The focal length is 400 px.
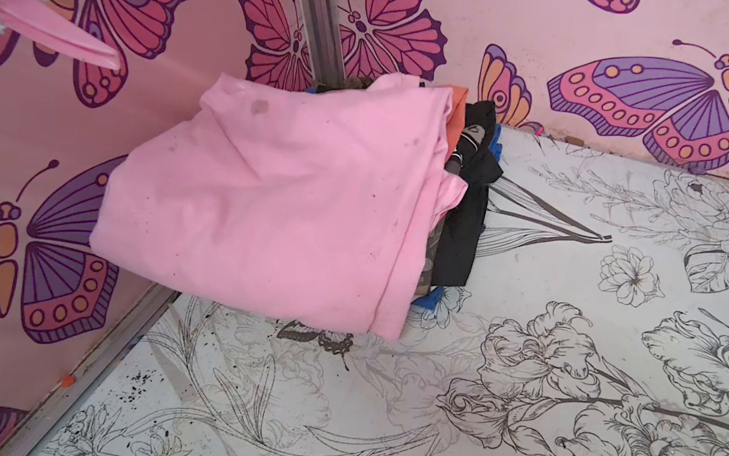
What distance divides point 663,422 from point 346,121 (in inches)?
12.46

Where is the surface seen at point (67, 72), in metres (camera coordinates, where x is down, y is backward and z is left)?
(-0.101, -0.336, 0.207)

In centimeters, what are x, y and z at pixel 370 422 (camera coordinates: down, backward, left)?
(12.8, -27.5, -0.5)

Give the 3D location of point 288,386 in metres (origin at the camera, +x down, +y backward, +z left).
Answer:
(0.111, -0.301, 0.054)

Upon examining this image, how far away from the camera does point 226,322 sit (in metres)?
0.34

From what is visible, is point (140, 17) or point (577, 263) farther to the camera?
point (140, 17)

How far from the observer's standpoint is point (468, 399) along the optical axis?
0.902ft

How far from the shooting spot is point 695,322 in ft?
0.95

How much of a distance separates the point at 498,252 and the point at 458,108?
0.408 ft

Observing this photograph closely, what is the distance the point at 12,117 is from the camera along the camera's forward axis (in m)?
0.31

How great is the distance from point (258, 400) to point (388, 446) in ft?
0.33

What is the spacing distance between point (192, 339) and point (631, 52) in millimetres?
488

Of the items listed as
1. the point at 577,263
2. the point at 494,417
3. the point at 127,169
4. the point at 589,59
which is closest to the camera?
the point at 494,417

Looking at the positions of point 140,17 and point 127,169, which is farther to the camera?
point 140,17

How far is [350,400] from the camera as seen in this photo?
28.7cm

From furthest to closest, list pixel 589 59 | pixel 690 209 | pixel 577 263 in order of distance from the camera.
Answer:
pixel 589 59 > pixel 690 209 > pixel 577 263

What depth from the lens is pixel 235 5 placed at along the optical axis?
0.45 meters

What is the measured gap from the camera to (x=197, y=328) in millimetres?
345

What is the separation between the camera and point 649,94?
0.41 meters

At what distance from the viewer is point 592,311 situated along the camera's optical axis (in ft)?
1.01

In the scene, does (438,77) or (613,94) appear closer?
(613,94)

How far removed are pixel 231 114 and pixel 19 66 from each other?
130mm

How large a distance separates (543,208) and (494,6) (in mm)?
218
